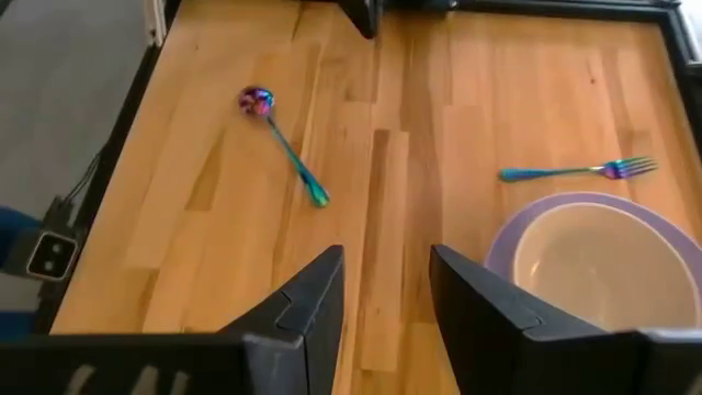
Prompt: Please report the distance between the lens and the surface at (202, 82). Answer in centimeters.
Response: 49

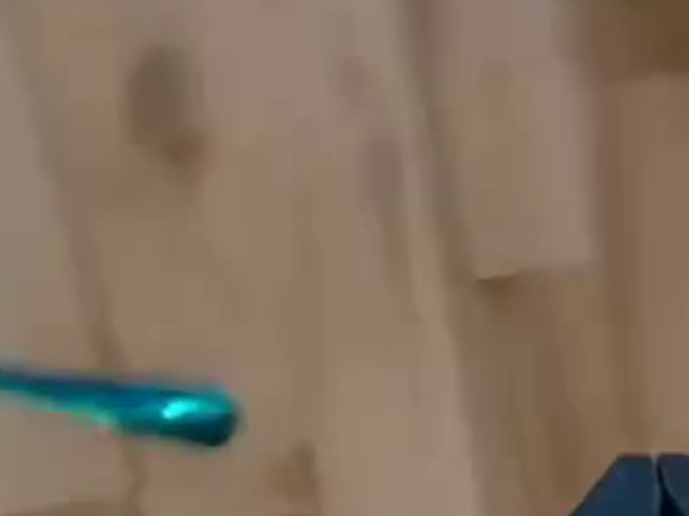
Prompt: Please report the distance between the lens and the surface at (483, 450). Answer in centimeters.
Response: 26

